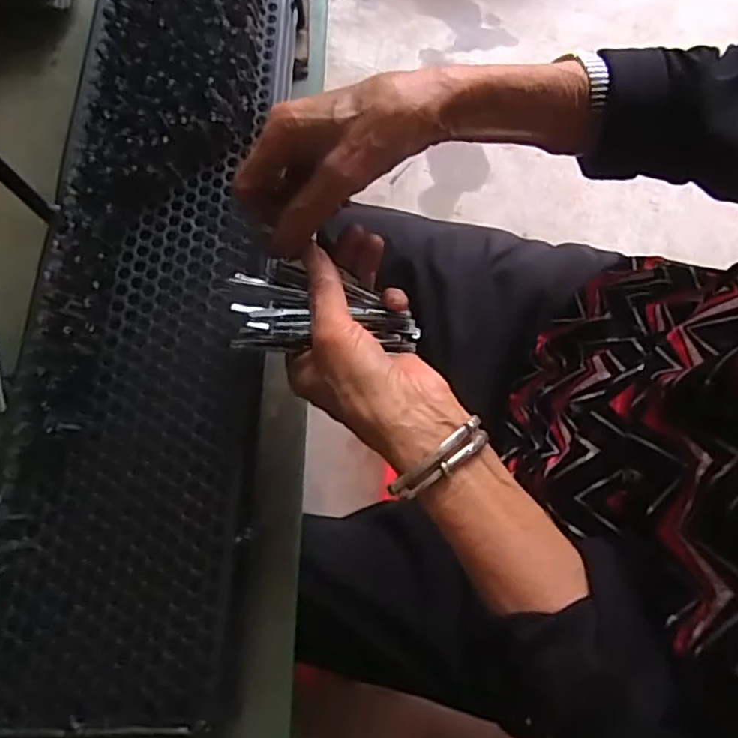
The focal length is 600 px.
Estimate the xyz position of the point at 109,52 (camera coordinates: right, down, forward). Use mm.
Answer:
(-187, -233, 427)

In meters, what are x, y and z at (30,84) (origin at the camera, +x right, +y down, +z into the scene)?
(-0.285, -0.246, 0.508)

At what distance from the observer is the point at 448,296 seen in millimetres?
529

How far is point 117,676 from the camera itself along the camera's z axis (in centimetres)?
37.3

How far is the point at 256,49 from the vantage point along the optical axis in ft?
1.430

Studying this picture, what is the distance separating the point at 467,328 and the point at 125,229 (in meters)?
0.278

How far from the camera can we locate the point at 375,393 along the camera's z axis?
12.34 inches

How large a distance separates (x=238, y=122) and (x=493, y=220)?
84.0 centimetres

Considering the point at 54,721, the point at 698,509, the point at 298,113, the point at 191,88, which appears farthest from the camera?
the point at 191,88

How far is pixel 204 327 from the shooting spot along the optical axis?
1.326ft

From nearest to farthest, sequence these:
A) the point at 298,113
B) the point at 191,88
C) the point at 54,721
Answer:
the point at 298,113 < the point at 54,721 < the point at 191,88

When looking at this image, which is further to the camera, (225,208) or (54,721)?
(225,208)

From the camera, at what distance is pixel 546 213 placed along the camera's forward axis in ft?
3.778

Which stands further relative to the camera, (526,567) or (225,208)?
(225,208)

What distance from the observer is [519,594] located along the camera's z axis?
30.4 centimetres

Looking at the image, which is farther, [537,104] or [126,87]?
[126,87]

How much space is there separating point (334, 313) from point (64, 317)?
0.176 metres

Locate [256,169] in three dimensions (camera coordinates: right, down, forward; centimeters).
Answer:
(-6.3, -11.7, 33.5)

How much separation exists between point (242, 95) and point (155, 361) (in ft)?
0.654

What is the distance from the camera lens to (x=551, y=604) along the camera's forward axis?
11.87 inches

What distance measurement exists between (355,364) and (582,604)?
0.536 feet

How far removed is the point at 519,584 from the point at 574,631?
0.105ft

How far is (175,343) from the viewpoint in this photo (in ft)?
1.318
